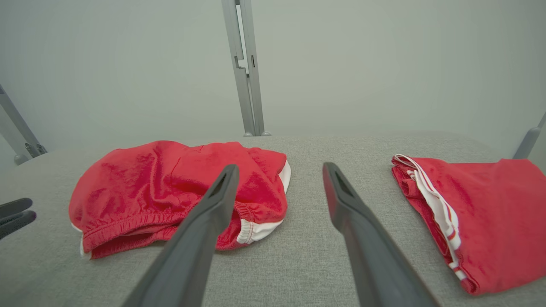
> So how far away from us is the spot at (132, 252) in this picture?
[1] 0.377 meters [2] 0.233 meters [3] 0.609 meters [4] 0.144 meters
[2]
> So how far away from us is the spot at (101, 187) in this picture?
[1] 1.070 meters [2] 0.503 meters [3] 0.237 meters
[3]
> So how far away from us is the spot at (47, 94) in this picture?
[1] 0.183 meters [2] 0.484 meters [3] 0.297 meters [4] 0.789 meters
[4]
